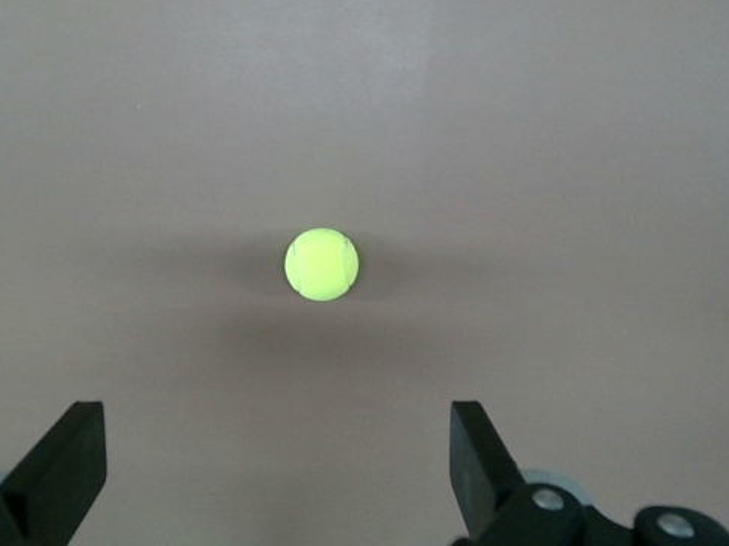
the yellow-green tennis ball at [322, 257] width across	6.4 cm.
